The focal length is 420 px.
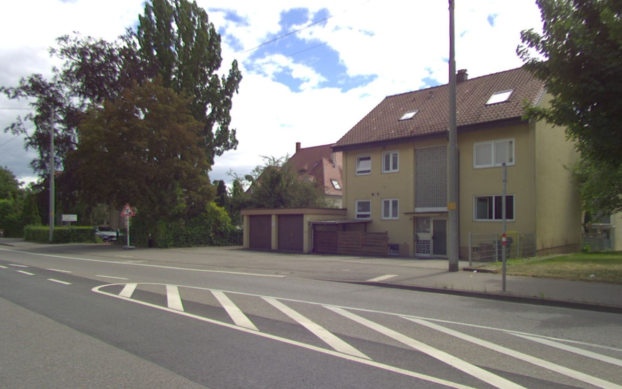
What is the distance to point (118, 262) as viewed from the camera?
22.2m

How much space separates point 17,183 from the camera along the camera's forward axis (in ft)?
227

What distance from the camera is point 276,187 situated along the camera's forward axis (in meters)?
34.1

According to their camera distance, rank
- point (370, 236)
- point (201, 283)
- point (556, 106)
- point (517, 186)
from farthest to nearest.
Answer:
point (370, 236), point (517, 186), point (201, 283), point (556, 106)

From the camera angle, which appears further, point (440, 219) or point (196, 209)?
point (196, 209)

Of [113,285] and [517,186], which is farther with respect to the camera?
[517,186]

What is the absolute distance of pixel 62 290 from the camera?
10604mm

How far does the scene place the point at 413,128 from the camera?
24249 millimetres

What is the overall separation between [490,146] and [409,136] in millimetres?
4317

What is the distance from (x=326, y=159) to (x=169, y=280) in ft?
139

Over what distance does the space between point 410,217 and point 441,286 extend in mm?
12305

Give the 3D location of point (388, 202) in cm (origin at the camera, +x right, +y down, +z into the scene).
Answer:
(454, 46, 2457)

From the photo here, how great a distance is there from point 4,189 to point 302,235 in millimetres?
65899

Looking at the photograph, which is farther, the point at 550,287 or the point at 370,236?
the point at 370,236

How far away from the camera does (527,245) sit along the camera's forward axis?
713 inches

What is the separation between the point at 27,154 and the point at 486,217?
143 feet

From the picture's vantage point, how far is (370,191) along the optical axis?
2545 cm

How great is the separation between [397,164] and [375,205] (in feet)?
10.8

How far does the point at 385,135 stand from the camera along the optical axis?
25.6 metres

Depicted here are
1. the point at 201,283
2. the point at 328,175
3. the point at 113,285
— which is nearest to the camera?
the point at 113,285

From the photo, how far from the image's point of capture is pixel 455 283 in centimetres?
1181

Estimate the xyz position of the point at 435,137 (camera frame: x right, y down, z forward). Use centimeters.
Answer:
(647, -288, 2185)

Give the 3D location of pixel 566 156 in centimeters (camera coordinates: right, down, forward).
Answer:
(1510, -221, 2467)
